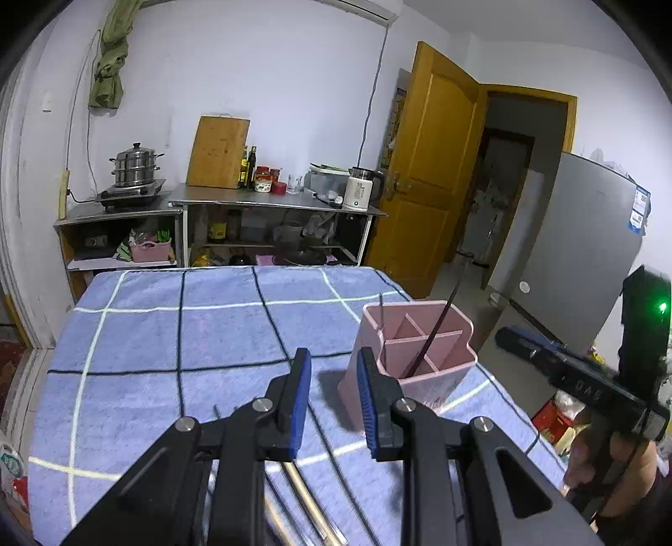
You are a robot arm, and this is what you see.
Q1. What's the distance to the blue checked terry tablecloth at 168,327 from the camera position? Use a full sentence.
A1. The depth at the blue checked terry tablecloth at 168,327 is 0.36 metres.

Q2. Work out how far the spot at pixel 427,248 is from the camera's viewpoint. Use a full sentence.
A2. The camera sees the spot at pixel 427,248 at a depth of 1.92 metres.

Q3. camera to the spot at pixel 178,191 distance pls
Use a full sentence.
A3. The spot at pixel 178,191 has a depth from the camera of 1.11 metres.

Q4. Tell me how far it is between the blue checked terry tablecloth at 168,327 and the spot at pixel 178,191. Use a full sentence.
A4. The direct distance between the blue checked terry tablecloth at 168,327 and the spot at pixel 178,191 works out to 1.08 metres.

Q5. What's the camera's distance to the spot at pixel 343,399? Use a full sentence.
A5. In camera coordinates, the spot at pixel 343,399 has a depth of 0.33 metres.

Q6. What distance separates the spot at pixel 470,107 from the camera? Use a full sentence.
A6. The range from the camera to the spot at pixel 470,107 is 1.36 metres.

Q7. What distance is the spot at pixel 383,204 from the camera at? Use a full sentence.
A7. The spot at pixel 383,204 has a depth from the camera of 1.53 metres.

